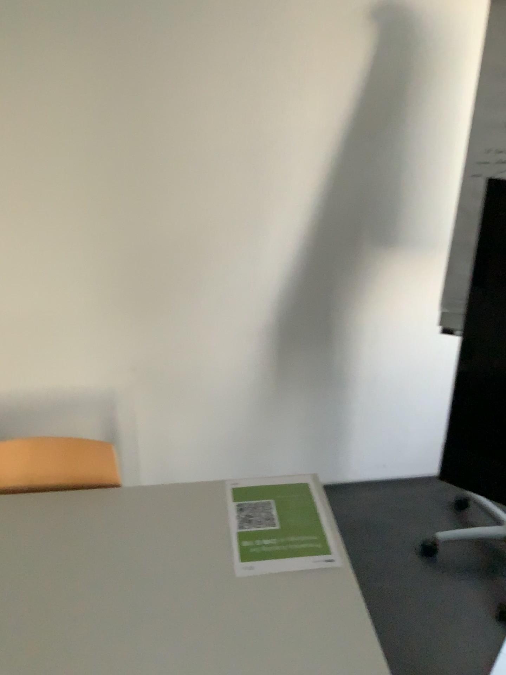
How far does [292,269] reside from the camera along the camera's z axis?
212cm

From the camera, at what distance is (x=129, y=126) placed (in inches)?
72.5

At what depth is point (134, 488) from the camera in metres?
1.35

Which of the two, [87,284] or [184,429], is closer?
[87,284]

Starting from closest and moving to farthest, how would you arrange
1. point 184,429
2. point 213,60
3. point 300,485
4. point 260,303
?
1. point 300,485
2. point 213,60
3. point 260,303
4. point 184,429

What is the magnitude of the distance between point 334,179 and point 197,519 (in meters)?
1.31

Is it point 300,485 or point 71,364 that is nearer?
point 300,485

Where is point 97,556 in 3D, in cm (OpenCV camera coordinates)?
(-31, 45, 112)

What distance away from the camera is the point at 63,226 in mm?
1927

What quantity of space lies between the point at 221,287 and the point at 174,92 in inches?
26.9

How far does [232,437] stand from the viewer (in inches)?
92.4

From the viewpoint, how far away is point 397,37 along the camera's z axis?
74.1 inches

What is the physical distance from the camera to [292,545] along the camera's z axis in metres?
1.15

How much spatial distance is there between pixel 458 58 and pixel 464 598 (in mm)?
1854

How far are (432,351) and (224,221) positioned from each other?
1038 mm

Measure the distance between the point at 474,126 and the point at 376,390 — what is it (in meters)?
1.10

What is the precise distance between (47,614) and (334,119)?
1.68 meters

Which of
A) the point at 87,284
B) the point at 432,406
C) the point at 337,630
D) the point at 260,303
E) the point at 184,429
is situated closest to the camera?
the point at 337,630

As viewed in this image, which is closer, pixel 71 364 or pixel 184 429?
pixel 71 364

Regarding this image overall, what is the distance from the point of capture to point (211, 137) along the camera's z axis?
1.90 metres

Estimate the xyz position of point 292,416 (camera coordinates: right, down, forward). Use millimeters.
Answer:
(169, 361, 2359)

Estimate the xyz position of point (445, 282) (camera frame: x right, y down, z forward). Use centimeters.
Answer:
(61, -15, 179)

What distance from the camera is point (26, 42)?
5.64ft
